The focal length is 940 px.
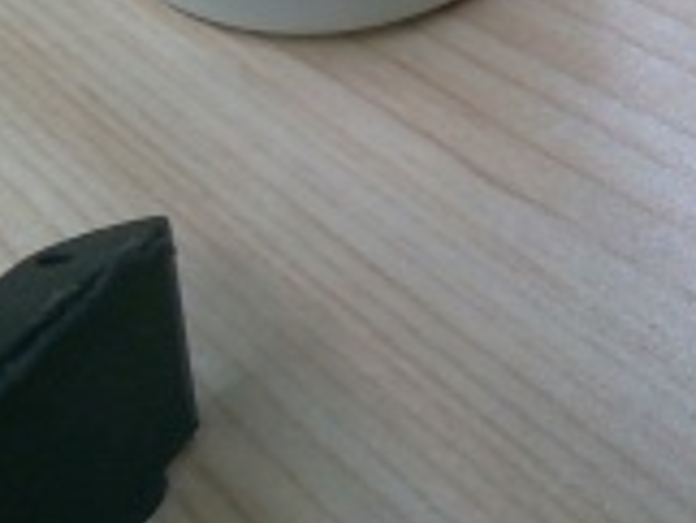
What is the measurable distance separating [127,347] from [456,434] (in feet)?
0.12

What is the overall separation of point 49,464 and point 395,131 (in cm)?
5.6

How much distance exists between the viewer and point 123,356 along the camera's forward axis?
3.00 inches

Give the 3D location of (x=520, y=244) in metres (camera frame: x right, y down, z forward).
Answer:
(0.019, -0.002, 0.102)

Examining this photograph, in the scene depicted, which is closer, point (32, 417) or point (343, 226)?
point (32, 417)

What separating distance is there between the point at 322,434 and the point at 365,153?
0.105 ft

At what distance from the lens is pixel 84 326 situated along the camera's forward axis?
0.233ft

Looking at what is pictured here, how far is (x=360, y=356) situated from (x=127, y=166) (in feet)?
0.12

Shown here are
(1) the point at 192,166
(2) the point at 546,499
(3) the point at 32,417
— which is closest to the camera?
(3) the point at 32,417

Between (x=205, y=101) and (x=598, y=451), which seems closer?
(x=598, y=451)

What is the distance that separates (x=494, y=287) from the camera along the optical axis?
0.10 metres

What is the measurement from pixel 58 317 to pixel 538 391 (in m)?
0.05

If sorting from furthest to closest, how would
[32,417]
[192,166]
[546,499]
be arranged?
1. [192,166]
2. [546,499]
3. [32,417]

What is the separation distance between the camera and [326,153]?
4.39 inches

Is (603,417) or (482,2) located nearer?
(603,417)

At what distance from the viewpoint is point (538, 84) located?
0.359 ft

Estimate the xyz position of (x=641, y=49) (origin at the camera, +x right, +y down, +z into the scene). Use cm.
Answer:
(3.5, -2.6, 10.8)

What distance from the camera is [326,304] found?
10.5 centimetres

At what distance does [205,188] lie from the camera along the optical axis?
113 millimetres

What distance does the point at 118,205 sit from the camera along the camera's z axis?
4.49 inches

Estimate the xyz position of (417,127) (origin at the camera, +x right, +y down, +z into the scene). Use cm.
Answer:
(0.8, -1.6, 11.0)

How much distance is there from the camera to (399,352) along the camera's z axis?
0.331 feet

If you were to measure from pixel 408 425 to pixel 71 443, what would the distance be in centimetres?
3.7
